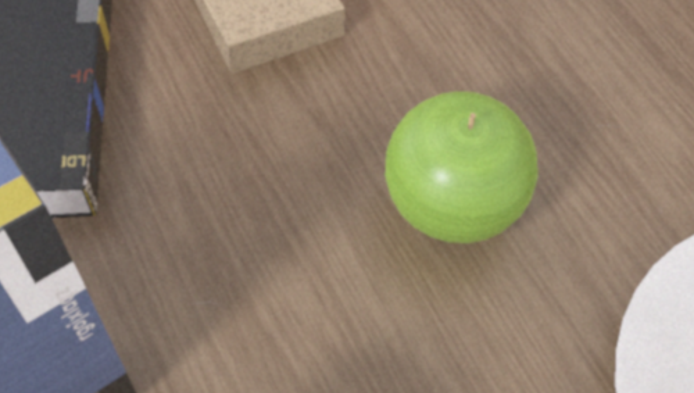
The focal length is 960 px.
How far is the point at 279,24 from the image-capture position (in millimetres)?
543

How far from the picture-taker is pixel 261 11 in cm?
54.7

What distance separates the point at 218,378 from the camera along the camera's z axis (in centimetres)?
46.3

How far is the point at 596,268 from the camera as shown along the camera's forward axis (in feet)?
1.63

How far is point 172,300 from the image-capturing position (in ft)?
1.59

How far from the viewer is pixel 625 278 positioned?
1.622 ft

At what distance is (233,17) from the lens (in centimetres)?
54.4

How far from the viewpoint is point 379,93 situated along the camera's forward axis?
551 millimetres

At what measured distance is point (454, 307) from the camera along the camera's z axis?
1.589 ft
